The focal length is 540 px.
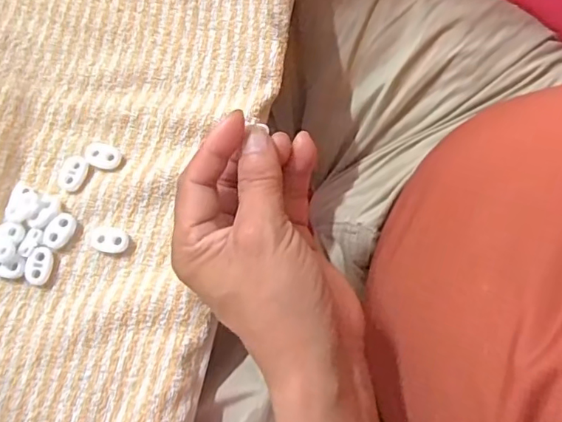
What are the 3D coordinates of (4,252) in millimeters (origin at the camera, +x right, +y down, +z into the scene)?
(-164, 24, 311)

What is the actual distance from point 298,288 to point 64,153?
18.8 centimetres

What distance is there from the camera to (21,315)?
0.315 m

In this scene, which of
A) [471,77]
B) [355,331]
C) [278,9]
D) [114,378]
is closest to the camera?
[355,331]

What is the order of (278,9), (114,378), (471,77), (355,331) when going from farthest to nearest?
(471,77), (278,9), (114,378), (355,331)

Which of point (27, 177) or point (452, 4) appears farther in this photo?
point (452, 4)

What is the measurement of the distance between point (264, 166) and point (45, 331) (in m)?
0.166

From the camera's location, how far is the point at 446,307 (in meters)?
0.288

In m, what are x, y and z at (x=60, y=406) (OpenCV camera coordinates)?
(-0.127, 0.111, 0.308)

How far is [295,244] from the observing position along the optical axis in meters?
0.247

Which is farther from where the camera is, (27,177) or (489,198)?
(27,177)

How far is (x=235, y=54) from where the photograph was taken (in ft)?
1.168

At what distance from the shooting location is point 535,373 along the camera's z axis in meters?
0.244

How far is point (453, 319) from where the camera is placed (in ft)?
0.923

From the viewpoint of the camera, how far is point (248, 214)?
0.826ft

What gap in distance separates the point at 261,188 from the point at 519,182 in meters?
0.136

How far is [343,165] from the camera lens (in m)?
0.459

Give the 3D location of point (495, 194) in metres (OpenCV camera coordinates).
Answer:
(0.114, -0.010, 0.294)

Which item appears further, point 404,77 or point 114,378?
point 404,77

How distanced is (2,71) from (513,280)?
1.087 ft

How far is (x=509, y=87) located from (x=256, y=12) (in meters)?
0.198

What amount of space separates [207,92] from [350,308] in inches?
6.58

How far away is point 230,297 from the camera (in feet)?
0.821
